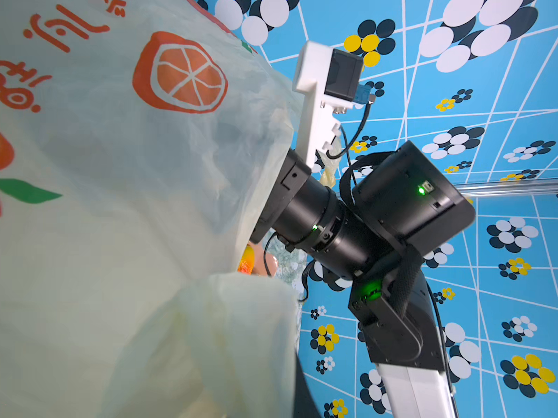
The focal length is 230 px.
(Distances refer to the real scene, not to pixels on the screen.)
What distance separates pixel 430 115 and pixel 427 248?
54.0cm

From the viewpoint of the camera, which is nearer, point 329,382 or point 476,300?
point 476,300

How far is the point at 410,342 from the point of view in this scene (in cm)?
19.8

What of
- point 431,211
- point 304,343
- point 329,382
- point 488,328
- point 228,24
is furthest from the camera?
point 304,343

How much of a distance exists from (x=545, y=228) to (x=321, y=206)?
35.46 inches

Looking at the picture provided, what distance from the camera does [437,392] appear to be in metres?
0.216

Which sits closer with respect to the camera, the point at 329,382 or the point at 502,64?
the point at 502,64

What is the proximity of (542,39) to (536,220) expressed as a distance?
1.739ft

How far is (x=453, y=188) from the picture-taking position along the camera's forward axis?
16.0cm

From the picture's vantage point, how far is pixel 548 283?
0.662m

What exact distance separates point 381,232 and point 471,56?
492 mm

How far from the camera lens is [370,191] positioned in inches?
7.36

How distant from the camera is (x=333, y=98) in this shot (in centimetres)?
17.2

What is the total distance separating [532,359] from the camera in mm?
625

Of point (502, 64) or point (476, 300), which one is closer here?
point (502, 64)

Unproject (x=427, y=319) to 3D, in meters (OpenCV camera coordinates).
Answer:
(0.125, 0.087, 0.207)

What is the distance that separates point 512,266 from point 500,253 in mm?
39

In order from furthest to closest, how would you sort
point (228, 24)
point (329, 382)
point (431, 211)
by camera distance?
1. point (329, 382)
2. point (228, 24)
3. point (431, 211)

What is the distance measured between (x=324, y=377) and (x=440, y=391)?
2.212 feet

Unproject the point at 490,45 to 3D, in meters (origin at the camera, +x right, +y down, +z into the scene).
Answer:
(0.391, -0.285, 0.426)

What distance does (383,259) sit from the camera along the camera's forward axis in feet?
0.673

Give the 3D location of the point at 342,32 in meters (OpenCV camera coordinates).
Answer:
(0.122, -0.322, 0.441)

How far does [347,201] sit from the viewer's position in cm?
20.4
